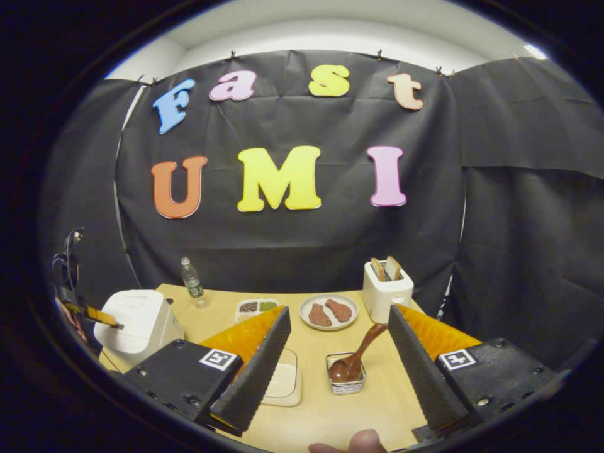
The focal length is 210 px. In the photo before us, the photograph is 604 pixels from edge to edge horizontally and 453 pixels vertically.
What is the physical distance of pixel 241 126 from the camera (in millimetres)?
786

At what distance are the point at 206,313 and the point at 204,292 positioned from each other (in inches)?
6.57

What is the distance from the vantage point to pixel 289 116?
0.80 meters

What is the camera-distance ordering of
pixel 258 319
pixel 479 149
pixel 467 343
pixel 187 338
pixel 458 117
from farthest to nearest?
pixel 458 117, pixel 479 149, pixel 187 338, pixel 258 319, pixel 467 343

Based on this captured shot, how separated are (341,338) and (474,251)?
796 millimetres

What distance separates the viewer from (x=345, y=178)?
32.98 inches

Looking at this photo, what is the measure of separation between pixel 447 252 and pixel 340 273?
0.60 meters

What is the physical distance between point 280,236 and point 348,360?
24.97 inches

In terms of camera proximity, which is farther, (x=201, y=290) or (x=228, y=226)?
(x=228, y=226)

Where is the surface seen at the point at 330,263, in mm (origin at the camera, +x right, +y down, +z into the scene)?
(125, 187, 884)

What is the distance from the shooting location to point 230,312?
662 mm

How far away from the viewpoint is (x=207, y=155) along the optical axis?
78.8cm

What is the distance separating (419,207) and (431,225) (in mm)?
125

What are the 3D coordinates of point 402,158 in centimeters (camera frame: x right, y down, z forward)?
(45.3, -36.9, 80.8)

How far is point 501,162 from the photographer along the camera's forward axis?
1.675ft

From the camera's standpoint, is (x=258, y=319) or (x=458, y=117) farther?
(x=458, y=117)

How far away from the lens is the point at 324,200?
0.85 m

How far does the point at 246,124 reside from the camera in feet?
2.59

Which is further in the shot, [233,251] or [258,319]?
[233,251]

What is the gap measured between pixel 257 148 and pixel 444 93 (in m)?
1.16

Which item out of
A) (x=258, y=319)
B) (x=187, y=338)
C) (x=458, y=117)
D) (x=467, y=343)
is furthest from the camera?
(x=458, y=117)

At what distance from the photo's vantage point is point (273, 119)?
0.80m

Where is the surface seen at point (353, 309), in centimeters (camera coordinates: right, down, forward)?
(16.9, 32.8, 62.6)
